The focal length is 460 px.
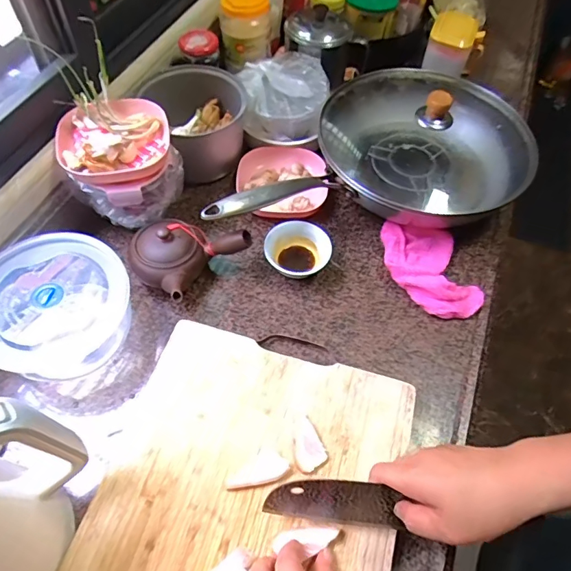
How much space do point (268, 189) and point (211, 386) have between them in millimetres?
259

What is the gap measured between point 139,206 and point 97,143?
95 mm

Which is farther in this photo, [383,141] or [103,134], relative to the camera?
[383,141]

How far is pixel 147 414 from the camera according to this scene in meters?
0.542

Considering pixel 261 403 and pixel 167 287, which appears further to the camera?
pixel 167 287

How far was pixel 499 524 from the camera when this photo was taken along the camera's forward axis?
0.342 meters

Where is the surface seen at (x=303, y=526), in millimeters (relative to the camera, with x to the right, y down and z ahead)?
(19, 247, 468)

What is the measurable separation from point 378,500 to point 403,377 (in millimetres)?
207

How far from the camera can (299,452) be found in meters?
0.502

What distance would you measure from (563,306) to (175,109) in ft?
4.868

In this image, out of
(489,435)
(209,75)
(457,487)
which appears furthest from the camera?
(489,435)

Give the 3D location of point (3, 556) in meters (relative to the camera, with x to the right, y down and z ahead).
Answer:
(-0.249, 0.239, 0.402)

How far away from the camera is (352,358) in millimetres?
596

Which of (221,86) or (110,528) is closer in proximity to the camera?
(110,528)

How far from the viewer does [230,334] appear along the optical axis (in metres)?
0.590

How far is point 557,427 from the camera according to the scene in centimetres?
138.2

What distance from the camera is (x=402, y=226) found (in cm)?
68.7

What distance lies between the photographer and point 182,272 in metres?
0.593

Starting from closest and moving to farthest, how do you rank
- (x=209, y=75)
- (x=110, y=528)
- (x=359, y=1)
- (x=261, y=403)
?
(x=110, y=528) → (x=261, y=403) → (x=209, y=75) → (x=359, y=1)

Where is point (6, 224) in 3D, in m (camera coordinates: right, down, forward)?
(-0.349, -0.077, 0.570)

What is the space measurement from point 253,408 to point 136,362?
0.546 ft

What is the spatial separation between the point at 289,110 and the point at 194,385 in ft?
1.496

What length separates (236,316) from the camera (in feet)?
2.043
